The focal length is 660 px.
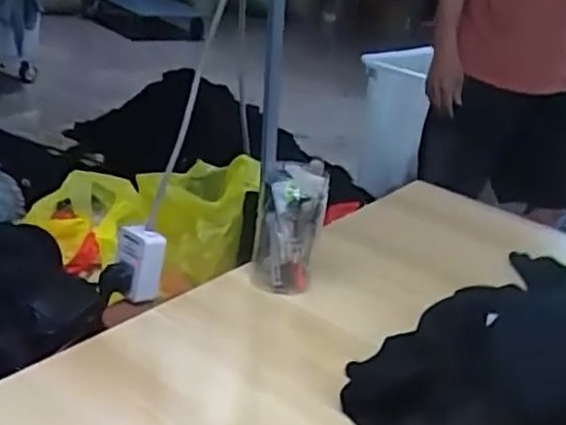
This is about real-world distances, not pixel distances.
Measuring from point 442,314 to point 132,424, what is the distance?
0.34 metres

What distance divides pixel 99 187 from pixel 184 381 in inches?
22.04

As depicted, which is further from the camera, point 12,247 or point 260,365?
point 12,247

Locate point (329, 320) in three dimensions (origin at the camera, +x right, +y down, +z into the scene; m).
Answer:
(0.056, 0.130, 0.795)

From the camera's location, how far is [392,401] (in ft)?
2.08

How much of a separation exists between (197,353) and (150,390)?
81 mm

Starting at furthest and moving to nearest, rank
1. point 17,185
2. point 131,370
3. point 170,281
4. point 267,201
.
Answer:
point 17,185 → point 170,281 → point 267,201 → point 131,370

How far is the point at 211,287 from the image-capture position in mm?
836

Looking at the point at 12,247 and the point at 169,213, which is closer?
the point at 12,247

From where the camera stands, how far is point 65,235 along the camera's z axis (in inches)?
40.86

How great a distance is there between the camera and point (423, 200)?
111.6 centimetres

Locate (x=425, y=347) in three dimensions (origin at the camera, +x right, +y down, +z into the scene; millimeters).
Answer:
(146, 138, 675)

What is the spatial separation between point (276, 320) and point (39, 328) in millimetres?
285

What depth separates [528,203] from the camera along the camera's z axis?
1.85 meters

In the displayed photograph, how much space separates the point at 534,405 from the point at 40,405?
44.8 cm

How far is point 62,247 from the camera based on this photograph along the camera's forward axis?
3.384ft

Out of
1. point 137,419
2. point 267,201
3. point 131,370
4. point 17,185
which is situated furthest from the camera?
point 17,185

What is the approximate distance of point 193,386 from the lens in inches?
26.01

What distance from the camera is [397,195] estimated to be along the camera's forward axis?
3.787 feet

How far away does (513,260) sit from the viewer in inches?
39.55

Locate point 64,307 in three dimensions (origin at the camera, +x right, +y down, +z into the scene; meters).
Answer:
(-0.279, 0.122, 0.847)

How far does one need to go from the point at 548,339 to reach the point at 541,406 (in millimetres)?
72

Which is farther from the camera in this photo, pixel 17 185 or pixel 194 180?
pixel 17 185
